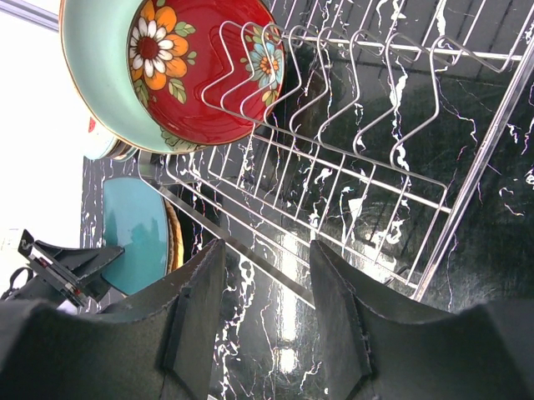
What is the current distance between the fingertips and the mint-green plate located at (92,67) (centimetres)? Around 24.3 centimetres, I'd say.
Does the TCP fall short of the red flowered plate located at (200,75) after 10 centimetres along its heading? Yes.
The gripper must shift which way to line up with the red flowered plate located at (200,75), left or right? Left, no doubt.
